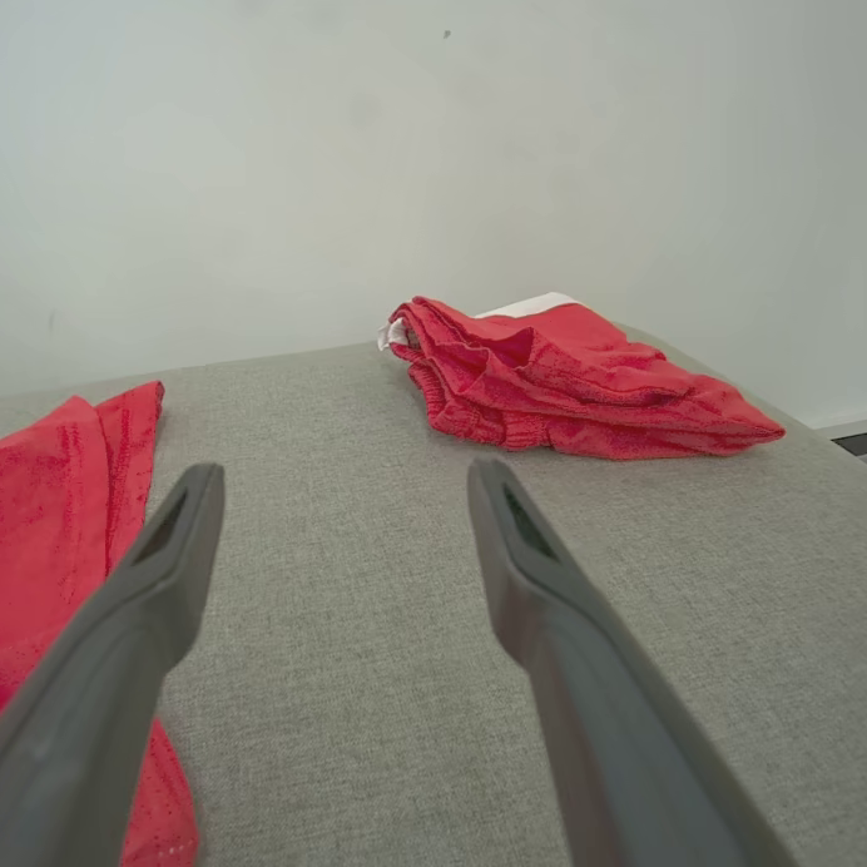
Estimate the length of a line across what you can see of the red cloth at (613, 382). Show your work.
True size ≈ 16.7 cm
Edge pixels: (410, 363), (741, 395)
Apparent size = √((741 − 410)² + (395 − 363)²) = 333 px
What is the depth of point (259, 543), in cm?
25.4
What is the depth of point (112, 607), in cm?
7.7
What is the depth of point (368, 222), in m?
0.558
